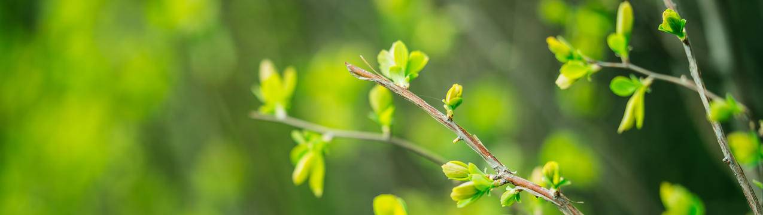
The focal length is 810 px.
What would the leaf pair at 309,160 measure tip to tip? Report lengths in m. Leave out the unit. 0.015
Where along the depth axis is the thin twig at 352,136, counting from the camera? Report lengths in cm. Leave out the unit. 18.3
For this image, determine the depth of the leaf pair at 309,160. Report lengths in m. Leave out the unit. 0.183
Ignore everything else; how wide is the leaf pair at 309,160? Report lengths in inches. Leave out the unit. 0.3
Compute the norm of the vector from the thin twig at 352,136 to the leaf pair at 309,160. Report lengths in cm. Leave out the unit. 1.1
